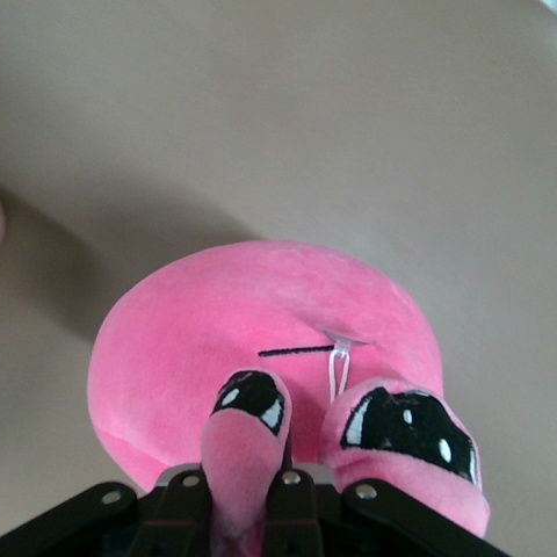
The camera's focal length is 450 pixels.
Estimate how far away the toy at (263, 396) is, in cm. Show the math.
Physical span ≈ 16.0 cm
Opposite edges: (90, 410), (441, 382)
Span in pixels = sqrt((441 - 90)^2 + (410 - 382)^2) = 352 px
Distance = focal length * physical span / span in pixels = 450 * 16.0 / 352 = 20.5 cm
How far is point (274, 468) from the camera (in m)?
0.122
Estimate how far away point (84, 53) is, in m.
0.405
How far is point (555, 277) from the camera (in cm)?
49.3
